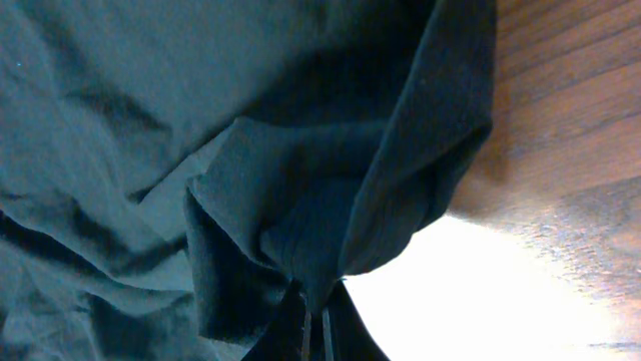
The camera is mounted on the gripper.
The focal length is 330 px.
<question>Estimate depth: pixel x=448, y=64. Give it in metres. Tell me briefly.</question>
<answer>The range from the camera to pixel x=448, y=64 is 0.095 meters.</answer>
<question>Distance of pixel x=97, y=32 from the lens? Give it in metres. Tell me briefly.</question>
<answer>Seen from the camera, pixel x=97, y=32 lies at a depth of 0.149 meters.</answer>
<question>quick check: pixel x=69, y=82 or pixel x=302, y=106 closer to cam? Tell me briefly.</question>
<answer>Measured from the camera, the closer of pixel x=69, y=82 and pixel x=302, y=106 is pixel x=302, y=106.</answer>
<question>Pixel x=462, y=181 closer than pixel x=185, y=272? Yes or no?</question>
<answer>yes</answer>
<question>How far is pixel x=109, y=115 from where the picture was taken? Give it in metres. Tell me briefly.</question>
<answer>The camera sees pixel x=109, y=115 at a depth of 0.156 meters.</answer>
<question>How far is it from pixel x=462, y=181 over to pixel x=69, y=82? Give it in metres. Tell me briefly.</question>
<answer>Measured point to point, pixel x=462, y=181 and pixel x=69, y=82 are 0.188 meters apart.</answer>
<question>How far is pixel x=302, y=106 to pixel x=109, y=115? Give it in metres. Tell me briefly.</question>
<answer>A straight line from pixel x=302, y=106 to pixel x=109, y=115 would be 0.100 meters long.</answer>
